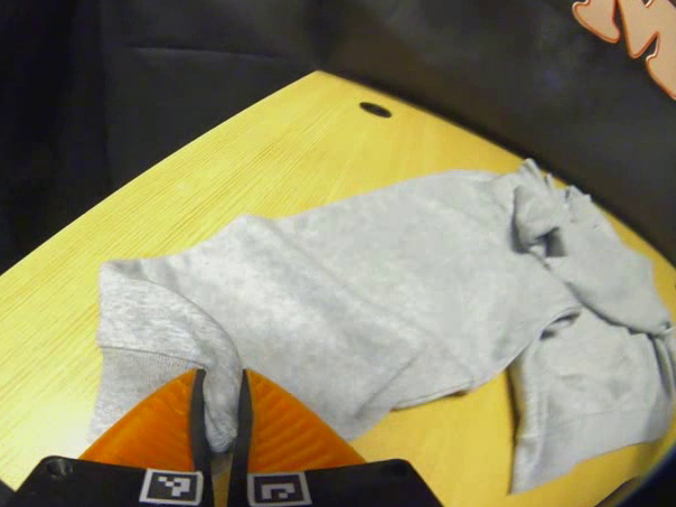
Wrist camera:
What is the range offset of the surface at (x=270, y=252) behind the surface at (x=127, y=273)? Roughly is fine. Tell me briefly.

Looks like 54 millimetres.

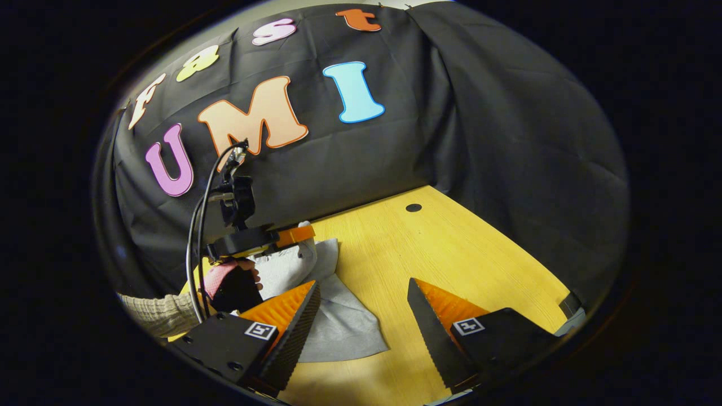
What is the range offset of the surface at (x=487, y=130) behind the surface at (x=287, y=307)? Roughly is fine. Tell me briefly.

Looks like 480 millimetres.

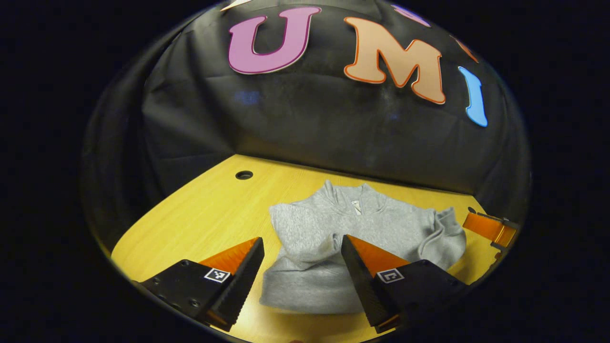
What is the range offset of the surface at (x=198, y=102) behind the surface at (x=206, y=252)? Roughly is fine. Tell me briefly.

Looks like 230 millimetres.

